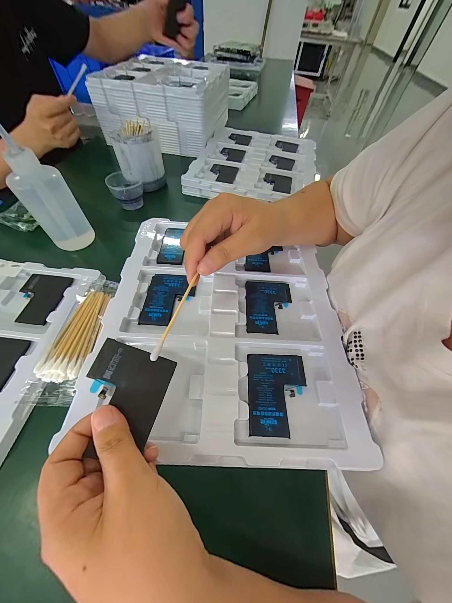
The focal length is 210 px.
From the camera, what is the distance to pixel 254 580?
0.425ft

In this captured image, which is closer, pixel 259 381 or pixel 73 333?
pixel 259 381

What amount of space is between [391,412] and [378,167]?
0.232m

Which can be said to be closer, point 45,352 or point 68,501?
point 68,501

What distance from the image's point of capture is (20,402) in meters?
0.201

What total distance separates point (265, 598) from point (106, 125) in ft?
2.692

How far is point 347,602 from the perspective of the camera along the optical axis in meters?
0.143

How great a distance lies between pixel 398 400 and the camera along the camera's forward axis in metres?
0.165

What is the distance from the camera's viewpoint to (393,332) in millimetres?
194

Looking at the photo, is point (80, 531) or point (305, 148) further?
point (305, 148)

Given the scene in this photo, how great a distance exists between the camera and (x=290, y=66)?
142.1 centimetres

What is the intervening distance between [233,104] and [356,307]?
93.6cm

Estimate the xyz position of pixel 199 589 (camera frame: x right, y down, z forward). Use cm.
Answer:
(-1.3, 14.0, 10.0)

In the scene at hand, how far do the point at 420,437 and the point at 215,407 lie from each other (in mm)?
155

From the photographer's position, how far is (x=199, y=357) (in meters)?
0.227

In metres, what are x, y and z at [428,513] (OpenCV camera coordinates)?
(0.150, 0.157, 0.152)

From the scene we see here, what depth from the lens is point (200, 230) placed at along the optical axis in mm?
176

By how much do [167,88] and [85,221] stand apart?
36.8 centimetres

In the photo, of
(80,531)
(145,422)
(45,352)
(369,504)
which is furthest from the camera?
(45,352)

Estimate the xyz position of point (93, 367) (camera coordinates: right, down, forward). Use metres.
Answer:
(-0.103, 0.051, 0.159)

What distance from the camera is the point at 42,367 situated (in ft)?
0.722

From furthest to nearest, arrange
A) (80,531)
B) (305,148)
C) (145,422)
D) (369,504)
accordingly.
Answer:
(305,148)
(369,504)
(145,422)
(80,531)

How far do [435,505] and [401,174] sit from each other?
0.880 ft
